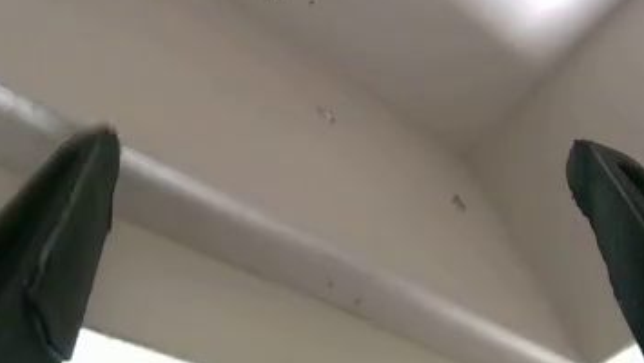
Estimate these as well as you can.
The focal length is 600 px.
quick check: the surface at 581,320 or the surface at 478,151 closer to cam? the surface at 581,320
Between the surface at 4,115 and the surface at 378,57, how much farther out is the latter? 5.9 in
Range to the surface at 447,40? 10.9 in
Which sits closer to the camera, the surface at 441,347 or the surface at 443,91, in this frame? the surface at 441,347
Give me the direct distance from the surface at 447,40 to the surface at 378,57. 1.3 in
